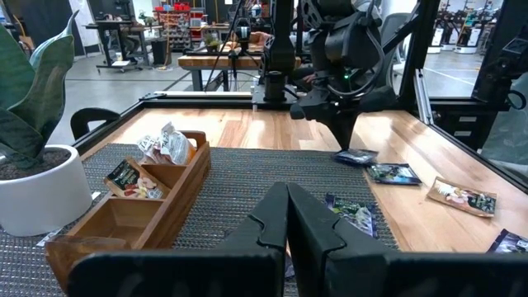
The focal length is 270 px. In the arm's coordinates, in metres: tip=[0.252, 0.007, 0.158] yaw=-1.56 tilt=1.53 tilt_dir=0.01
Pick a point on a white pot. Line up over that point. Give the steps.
White pot: at (41, 194)
Spot straight below the gripper: below the picture
Gap right in the picture ≈ -0.266 m
Gap up in the picture ≈ 0.161 m
Picture right, in the arm's axes = (cos(yaw), sin(yaw)) = (cos(-1.56), sin(-1.56)) = (0.011, -1.000)
Picture up, in the arm's axes = (-sin(yaw), cos(yaw)) = (1.000, 0.011)
Move = gap right * picture right + gap up * picture up = -0.266 * (0.011, -1.000) + 0.161 * (1.000, 0.011) = (0.158, 0.268) m
Goal = tip + move = (0.252, 0.007) + (0.158, 0.268) = (0.410, 0.275) m
Distance to move = sqrt(0.158^2 + 0.268^2) = 0.311 m
Lined up before the move (within 0.02 m)? 0.311 >= 0.02, so no
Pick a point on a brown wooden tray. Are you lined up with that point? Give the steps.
Brown wooden tray: at (141, 209)
Spot straight below the gripper: below the picture
Gap right in the picture ≈ -0.154 m
Gap up in the picture ≈ 0.159 m
Picture right, in the arm's axes = (cos(yaw), sin(yaw)) = (cos(-1.56), sin(-1.56)) = (0.011, -1.000)
Picture up, in the arm's axes = (-sin(yaw), cos(yaw)) = (1.000, 0.011)
Move = gap right * picture right + gap up * picture up = -0.154 * (0.011, -1.000) + 0.159 * (1.000, 0.011) = (0.157, 0.156) m
Goal = tip + move = (0.252, 0.007) + (0.157, 0.156) = (0.409, 0.163) m
Distance to move = sqrt(0.157^2 + 0.156^2) = 0.221 m
Lined up (within 0.02 m)? 0.221 >= 0.02, so no
